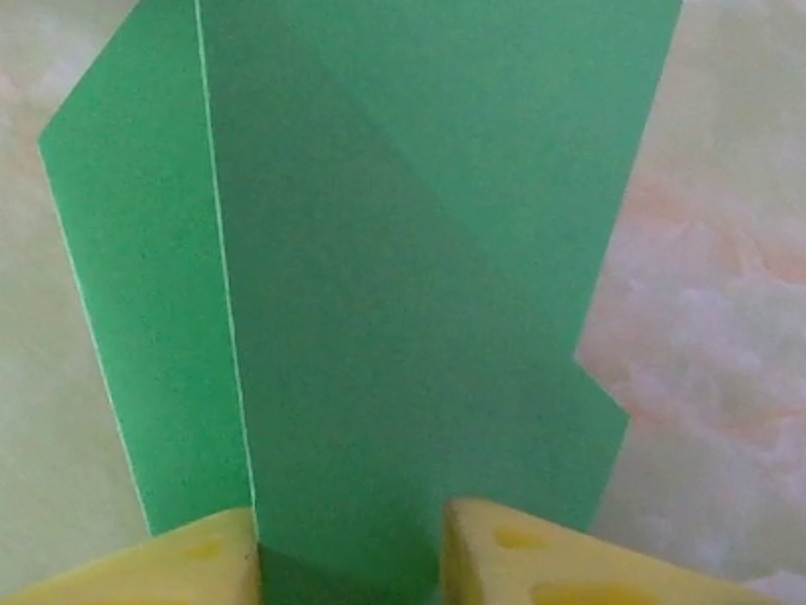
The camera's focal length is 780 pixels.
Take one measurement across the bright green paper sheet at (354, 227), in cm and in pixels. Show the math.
Actual span ~ 9.6 cm
Endpoints: (54, 189), (599, 259)
Apparent span = sqrt((599 - 54)**2 + (259 - 189)**2) = 549 px
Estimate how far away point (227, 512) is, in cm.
8.8
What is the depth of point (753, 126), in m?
0.168
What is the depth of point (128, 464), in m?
0.115
